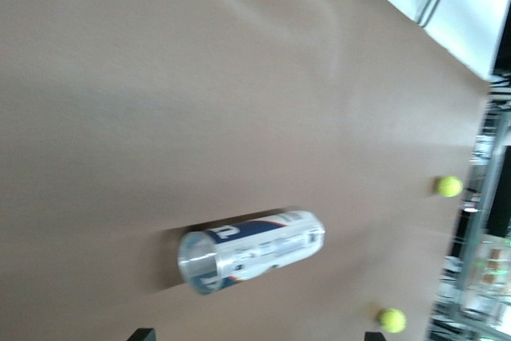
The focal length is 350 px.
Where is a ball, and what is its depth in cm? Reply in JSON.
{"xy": [392, 318], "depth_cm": 100.7}
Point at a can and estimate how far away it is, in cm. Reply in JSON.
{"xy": [223, 256], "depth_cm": 39.5}
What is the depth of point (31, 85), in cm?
28.0
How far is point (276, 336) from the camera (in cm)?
64.6
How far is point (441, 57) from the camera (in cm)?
90.4
